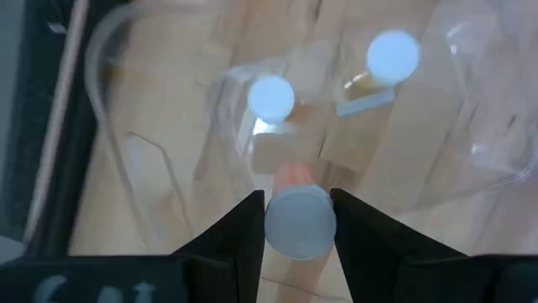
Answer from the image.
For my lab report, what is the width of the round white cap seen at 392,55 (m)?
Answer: 0.027
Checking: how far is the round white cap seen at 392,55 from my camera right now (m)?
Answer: 0.145
